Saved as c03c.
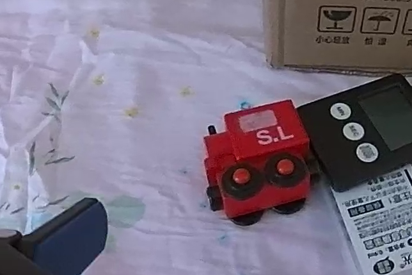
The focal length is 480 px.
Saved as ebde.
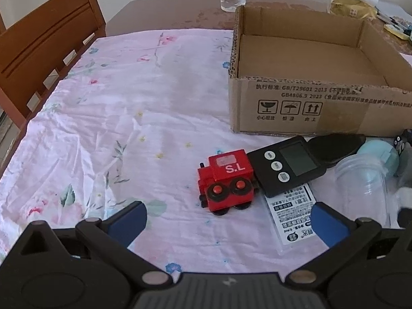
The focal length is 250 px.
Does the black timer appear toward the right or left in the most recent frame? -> right
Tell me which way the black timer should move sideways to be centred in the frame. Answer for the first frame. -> left
